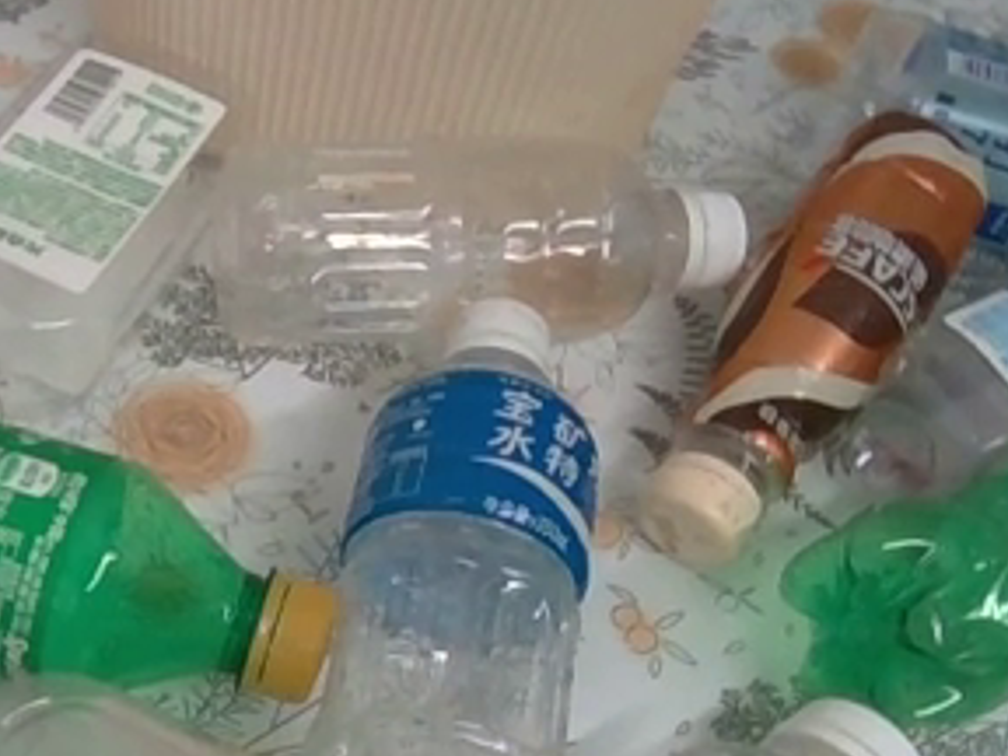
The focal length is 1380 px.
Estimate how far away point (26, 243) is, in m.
0.387
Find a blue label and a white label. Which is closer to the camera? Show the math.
Blue label: pixel (484, 446), depth ≈ 34.3 cm
White label: pixel (103, 141), depth ≈ 41.5 cm
Compare the depths: 34.3 < 41.5
Closer: blue label
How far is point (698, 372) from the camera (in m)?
0.451
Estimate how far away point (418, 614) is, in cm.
33.0
